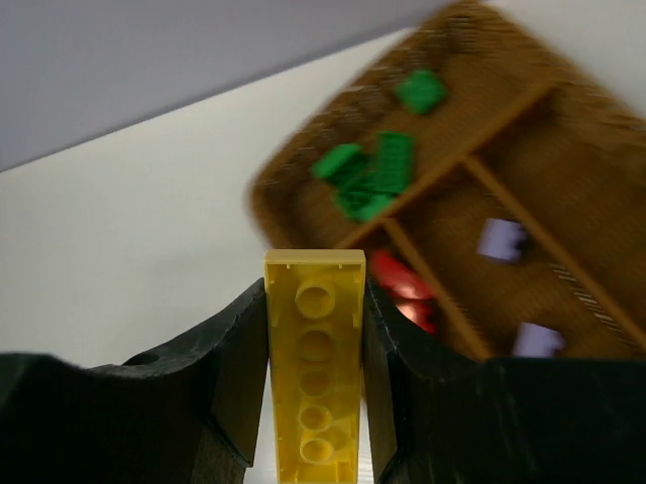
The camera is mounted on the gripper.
Query: Check the photo: how much farther is the spot at pixel (103, 183) than the spot at pixel (469, 307)? In inches, please.
Result: 9.9 inches
Query: From where this photo was taken, how far away is the spot at pixel (524, 114)? In inches, please.
Result: 13.6 inches
Query: If I'm looking through this camera, how far away is the spot at pixel (91, 328)? In inches, please.
Result: 21.7 inches
Query: camera to the spot at pixel (577, 268) distance pls
In inches, please.
Result: 11.9 inches
Query: Work out whether the spot at pixel (498, 79) or the spot at pixel (263, 352) is the more distant one.
Result: the spot at pixel (498, 79)
